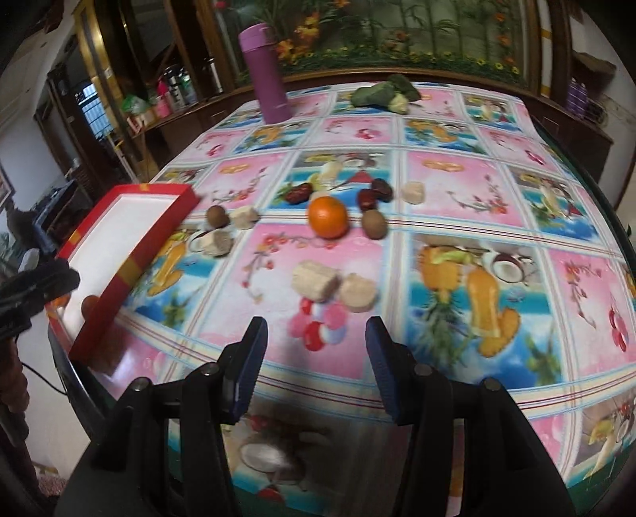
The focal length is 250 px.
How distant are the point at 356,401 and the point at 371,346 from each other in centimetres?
4.1

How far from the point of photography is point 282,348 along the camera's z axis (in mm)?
150

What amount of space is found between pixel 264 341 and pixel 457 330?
0.117 m

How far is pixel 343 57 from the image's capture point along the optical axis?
0.947m

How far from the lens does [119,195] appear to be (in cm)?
36.1

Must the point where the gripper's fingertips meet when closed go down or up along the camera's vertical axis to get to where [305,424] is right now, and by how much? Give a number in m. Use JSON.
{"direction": "down", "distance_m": 0.053}

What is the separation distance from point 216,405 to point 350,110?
1.661 ft

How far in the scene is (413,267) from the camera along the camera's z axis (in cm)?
17.1

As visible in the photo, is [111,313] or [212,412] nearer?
[212,412]

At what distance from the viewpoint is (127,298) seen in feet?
0.681

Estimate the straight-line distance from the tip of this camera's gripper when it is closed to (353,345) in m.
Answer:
0.030

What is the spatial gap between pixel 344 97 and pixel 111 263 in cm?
54.5

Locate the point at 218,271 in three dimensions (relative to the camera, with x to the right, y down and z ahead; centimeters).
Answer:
(-8.5, 0.8, 20.5)

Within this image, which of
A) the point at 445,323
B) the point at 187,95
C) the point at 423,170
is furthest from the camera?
the point at 187,95

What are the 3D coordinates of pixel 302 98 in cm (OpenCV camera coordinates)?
(-3.1, -39.6, 49.6)

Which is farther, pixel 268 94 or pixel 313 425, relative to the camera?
pixel 268 94

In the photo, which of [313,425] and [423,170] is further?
[423,170]

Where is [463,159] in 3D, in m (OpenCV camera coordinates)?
(0.189, -0.132, 0.251)

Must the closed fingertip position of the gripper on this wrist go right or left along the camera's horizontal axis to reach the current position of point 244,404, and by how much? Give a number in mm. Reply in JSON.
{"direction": "left", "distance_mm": 25}

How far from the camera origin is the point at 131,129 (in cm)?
136.2

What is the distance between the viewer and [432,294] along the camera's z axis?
153mm

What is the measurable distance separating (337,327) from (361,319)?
0.054ft

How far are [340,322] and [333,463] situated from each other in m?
0.089

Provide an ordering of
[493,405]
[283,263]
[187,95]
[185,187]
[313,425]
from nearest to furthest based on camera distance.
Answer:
[493,405] → [313,425] → [283,263] → [185,187] → [187,95]

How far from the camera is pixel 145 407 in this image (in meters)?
0.052

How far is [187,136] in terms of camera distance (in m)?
1.320

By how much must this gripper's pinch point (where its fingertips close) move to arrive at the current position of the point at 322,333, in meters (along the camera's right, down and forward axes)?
(0.004, 0.009, 0.022)
